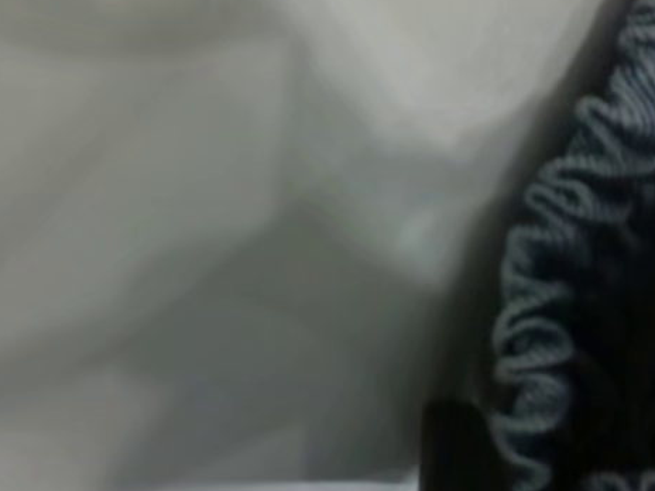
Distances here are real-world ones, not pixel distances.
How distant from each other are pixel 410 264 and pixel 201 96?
0.042 m

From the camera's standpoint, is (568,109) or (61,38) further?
(568,109)

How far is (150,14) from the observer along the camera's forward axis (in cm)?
9.1

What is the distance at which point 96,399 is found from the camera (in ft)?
0.352

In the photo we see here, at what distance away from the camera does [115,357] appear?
106mm

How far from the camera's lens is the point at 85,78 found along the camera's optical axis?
0.297ft

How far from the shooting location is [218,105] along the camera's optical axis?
0.099 m

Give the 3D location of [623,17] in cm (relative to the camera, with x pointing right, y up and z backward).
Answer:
(4.1, 3.1, -12.3)

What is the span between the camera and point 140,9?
0.091 meters

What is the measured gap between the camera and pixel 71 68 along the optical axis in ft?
0.293

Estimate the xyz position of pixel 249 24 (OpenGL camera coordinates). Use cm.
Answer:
(-0.9, 2.5, -9.7)

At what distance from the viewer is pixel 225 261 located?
0.109m

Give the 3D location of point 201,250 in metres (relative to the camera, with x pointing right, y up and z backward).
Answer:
(-0.016, -0.001, -0.106)

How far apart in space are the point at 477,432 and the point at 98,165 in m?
0.059

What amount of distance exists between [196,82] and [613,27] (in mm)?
61

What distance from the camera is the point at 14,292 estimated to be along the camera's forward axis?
96mm

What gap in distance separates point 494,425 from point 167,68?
0.066m

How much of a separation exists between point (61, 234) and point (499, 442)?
0.214 feet

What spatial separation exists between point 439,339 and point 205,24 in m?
0.063
